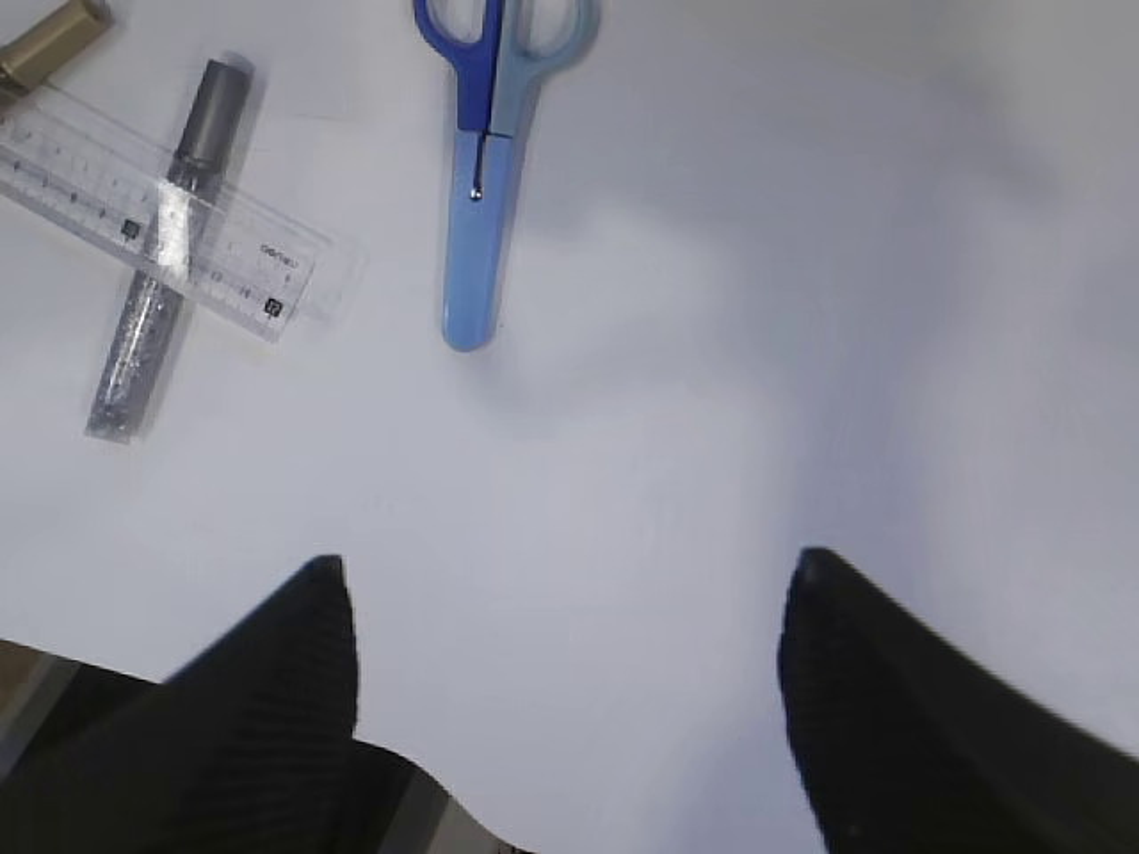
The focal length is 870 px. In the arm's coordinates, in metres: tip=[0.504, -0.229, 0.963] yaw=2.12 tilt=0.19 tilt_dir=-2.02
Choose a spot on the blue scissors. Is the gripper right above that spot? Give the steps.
Blue scissors: pixel (500, 75)
Going straight down, the gripper lands at: (608, 335)
Error right in the picture ≈ -0.034 m
Error up in the picture ≈ 0.081 m
Picture right, in the arm's axes = (cos(yaw), sin(yaw)) = (cos(2.12), sin(2.12)) = (-0.522, 0.853)
Picture up, in the arm's axes = (-sin(yaw), cos(yaw)) = (-0.853, -0.522)
Move = error right × picture right + error up × picture up = -0.034 × (-0.522, 0.853) + 0.081 × (-0.853, -0.522) = (-0.051, -0.071) m
Target = tip + move = (0.504, -0.229) + (-0.051, -0.071) = (0.453, -0.300) m
Distance to move = √((-0.051)² + (-0.071)²) = 0.087 m
Lined up (within 0.02 m)? 0.087 ≥ 0.02, so no
